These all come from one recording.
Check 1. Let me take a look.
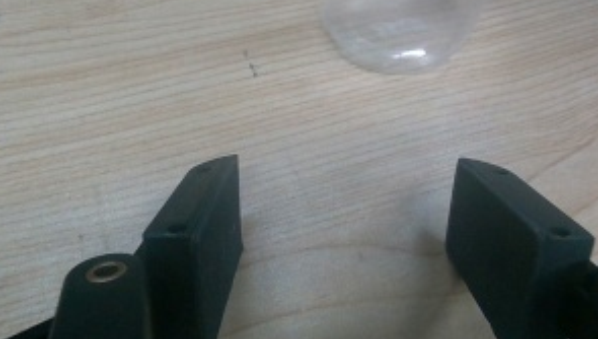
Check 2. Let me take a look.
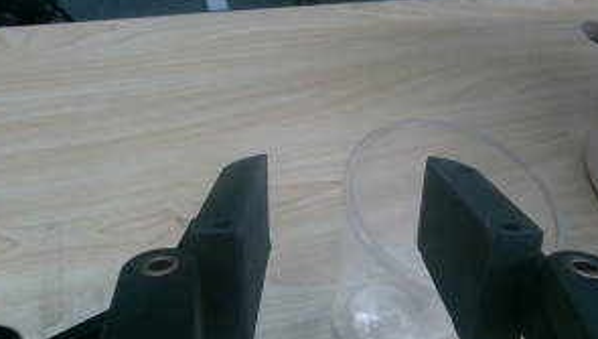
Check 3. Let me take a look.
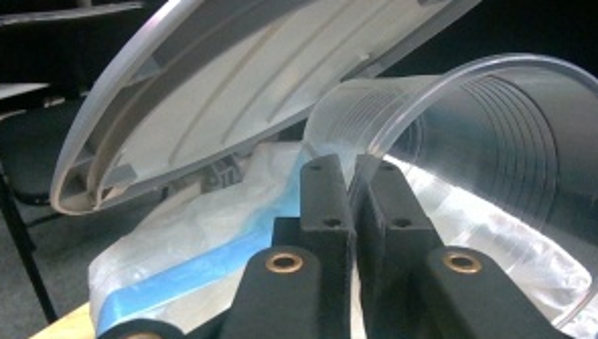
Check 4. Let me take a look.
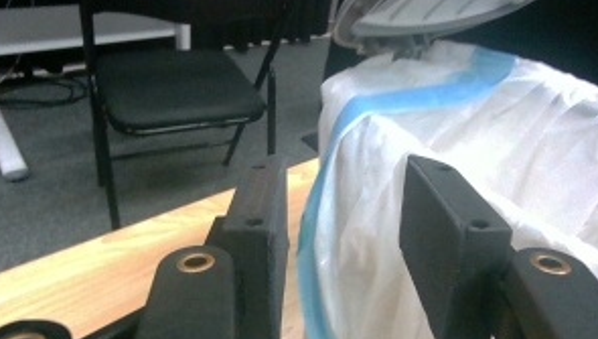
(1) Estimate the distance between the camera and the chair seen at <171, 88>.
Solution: 107.9 cm
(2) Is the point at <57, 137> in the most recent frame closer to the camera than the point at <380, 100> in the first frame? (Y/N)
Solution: N
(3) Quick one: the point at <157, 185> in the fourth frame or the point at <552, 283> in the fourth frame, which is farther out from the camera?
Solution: the point at <157, 185> in the fourth frame
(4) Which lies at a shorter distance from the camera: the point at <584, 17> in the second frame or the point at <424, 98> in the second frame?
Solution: the point at <424, 98> in the second frame
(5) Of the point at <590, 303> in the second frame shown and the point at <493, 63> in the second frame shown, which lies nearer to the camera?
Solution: the point at <590, 303> in the second frame shown
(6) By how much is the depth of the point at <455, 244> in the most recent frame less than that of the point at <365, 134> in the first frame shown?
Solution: 4.9 cm
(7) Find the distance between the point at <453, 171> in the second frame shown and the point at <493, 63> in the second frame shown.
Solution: 29.9 cm
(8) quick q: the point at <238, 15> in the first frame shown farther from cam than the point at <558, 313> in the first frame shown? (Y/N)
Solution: Y
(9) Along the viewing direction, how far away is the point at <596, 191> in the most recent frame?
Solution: 28.0 cm
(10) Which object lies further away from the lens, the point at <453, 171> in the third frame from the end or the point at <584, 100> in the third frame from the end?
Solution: the point at <584, 100> in the third frame from the end
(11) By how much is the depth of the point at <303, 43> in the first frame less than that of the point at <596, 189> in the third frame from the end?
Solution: 12.8 cm
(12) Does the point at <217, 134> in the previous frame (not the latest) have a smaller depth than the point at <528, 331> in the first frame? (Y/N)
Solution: N
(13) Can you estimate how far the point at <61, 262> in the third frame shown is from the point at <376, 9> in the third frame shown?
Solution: 136.8 cm
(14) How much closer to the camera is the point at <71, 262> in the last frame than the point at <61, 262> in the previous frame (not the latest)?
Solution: 87.9 cm
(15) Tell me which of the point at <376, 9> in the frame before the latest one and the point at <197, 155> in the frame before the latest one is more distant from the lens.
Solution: the point at <197, 155> in the frame before the latest one
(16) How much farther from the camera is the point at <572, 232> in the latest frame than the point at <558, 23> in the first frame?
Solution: 14.4 cm
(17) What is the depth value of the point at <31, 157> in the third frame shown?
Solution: 96.8 cm
